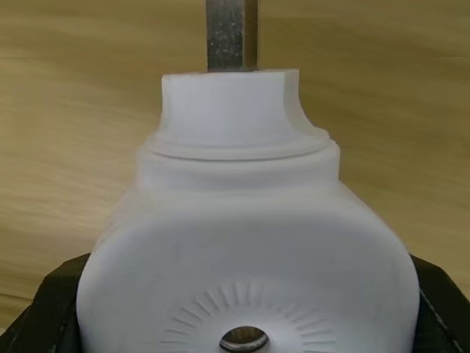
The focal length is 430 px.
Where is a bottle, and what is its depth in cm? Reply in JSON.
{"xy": [247, 296], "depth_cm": 6.9}
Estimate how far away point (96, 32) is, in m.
0.105
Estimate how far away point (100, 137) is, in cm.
11.5
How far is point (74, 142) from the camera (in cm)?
11.6
